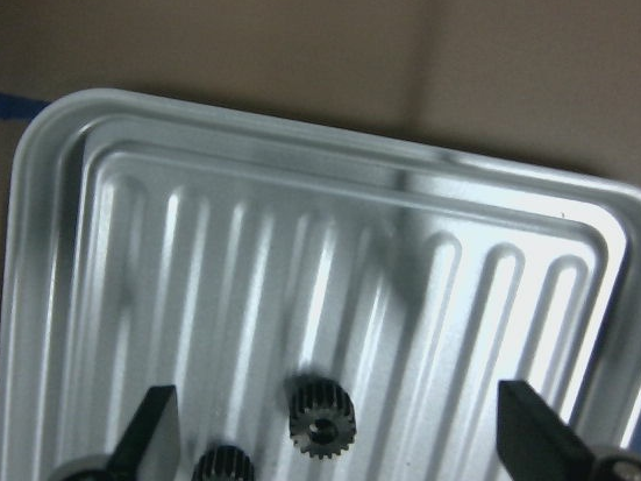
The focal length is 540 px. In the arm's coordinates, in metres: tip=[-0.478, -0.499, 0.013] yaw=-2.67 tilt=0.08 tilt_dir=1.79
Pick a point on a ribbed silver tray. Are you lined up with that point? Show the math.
Ribbed silver tray: pixel (223, 254)
Where the gripper would land: (333, 377)
Gap right in the image ≈ -0.034 m
Gap up in the image ≈ 0.041 m
Image right, in the arm's axes = (cos(yaw), sin(yaw)) = (cos(-2.67), sin(-2.67)) = (-0.891, -0.454)
Image up, in the arm's axes = (-sin(yaw), cos(yaw)) = (0.454, -0.891)
Move = gap right × image right + gap up × image up = -0.034 × (-0.891, -0.454) + 0.041 × (0.454, -0.891) = (0.049, -0.021) m
Target = tip + move = (-0.478, -0.499) + (0.049, -0.021) = (-0.429, -0.520) m
Length of the move = √(0.049² + (-0.021)²) = 0.053 m
Lined up (within 0.02 m)? 0.053 ≥ 0.02, so no
